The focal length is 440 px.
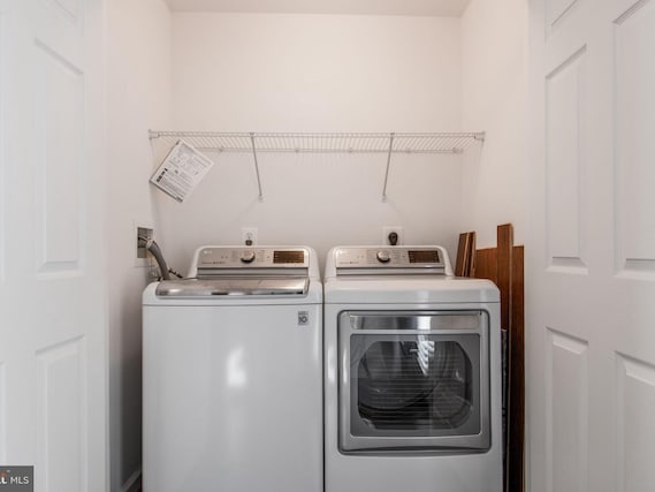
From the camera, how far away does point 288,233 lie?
2431 mm

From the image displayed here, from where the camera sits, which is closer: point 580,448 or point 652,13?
point 652,13

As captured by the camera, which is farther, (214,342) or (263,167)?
(263,167)

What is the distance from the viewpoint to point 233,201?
7.95 ft

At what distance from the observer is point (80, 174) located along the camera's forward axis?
4.18ft

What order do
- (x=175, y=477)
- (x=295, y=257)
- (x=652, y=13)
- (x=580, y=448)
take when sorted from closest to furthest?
(x=652, y=13), (x=580, y=448), (x=175, y=477), (x=295, y=257)

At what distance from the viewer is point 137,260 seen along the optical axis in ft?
6.32

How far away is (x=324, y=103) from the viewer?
2447mm

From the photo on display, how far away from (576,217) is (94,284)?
55.9 inches

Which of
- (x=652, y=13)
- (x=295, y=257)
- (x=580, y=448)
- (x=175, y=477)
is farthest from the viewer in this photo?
(x=295, y=257)

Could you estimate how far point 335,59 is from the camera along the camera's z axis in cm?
246

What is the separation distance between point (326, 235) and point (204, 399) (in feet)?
3.68

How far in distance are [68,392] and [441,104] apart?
221 cm

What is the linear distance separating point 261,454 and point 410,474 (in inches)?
21.8

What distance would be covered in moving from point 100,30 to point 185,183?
0.84m

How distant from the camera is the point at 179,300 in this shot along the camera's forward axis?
5.40 ft

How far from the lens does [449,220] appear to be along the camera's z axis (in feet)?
8.13

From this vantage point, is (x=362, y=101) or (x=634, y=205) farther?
(x=362, y=101)

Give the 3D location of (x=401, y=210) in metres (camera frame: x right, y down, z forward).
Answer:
(0.41, -0.20, 2.47)

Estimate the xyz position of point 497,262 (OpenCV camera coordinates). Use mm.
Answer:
(735, 69, 1915)

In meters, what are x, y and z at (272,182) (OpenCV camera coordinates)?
(-0.31, -0.35, 2.43)

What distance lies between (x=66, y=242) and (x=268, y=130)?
1.43 metres

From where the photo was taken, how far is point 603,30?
3.62 ft
